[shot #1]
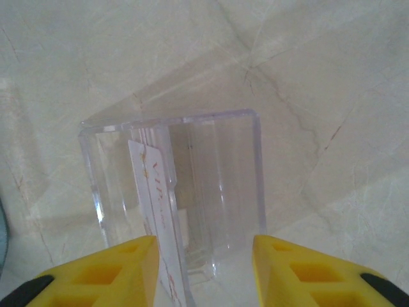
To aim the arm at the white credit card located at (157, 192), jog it 2.1 centimeters to the left and 0.9 centimeters up.
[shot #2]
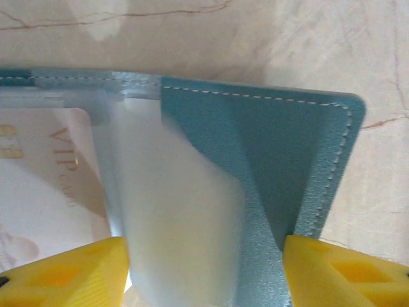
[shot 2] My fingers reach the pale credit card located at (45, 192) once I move 5.7 centimeters to the left, 2.2 centimeters up and 0.5 centimeters forward.
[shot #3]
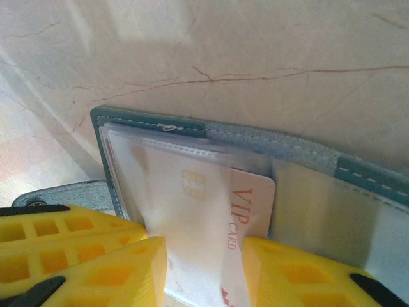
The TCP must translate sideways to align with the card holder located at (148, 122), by 2.2 centimeters to the left.
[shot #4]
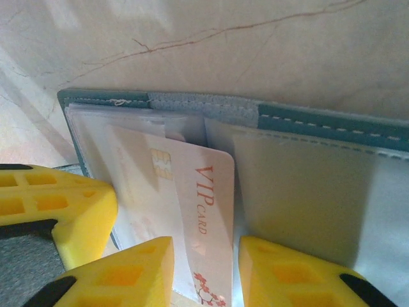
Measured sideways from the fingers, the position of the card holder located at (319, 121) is 2.8 centimeters to the right.
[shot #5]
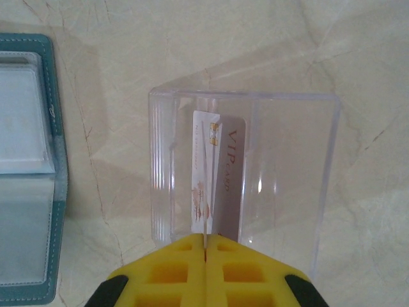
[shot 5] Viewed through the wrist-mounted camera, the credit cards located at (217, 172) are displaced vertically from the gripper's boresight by 1.7 centimeters up.
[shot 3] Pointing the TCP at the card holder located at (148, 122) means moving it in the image up.
